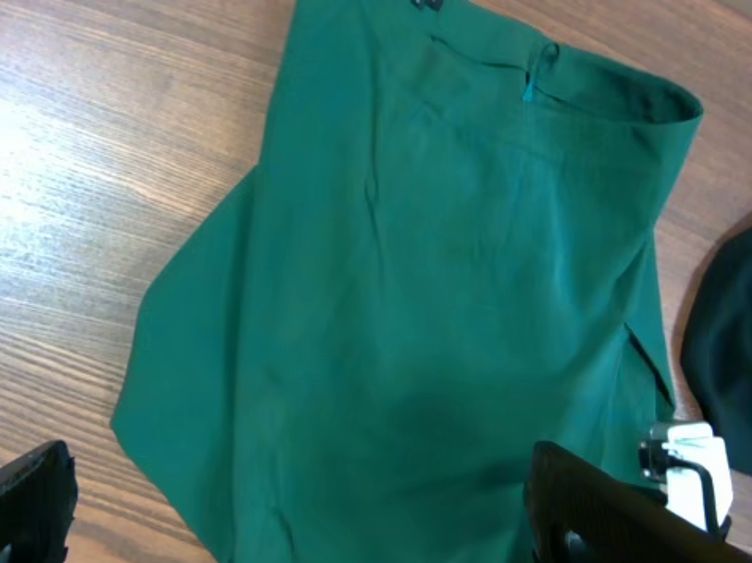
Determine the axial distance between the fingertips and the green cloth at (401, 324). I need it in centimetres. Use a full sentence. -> Moving straight along its axis, the tool tip reaches the level of the green cloth at (401, 324) after 28 cm.
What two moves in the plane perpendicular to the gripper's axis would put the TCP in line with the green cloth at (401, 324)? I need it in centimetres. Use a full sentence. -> To line the gripper up with the green cloth at (401, 324) in its own frame, it should move 8 cm right and 14 cm down.
